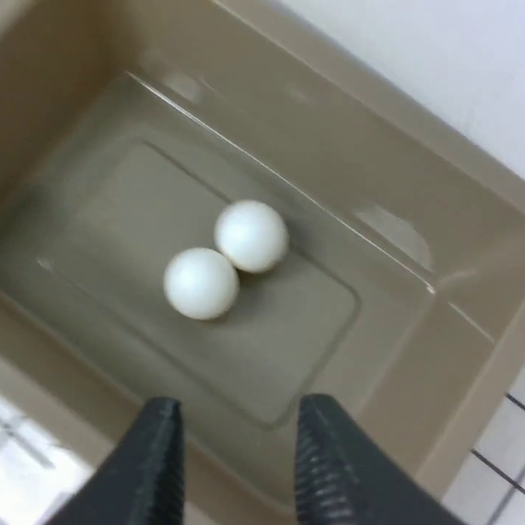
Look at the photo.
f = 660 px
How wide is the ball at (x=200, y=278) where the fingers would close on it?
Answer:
Somewhere near 0.041 m.
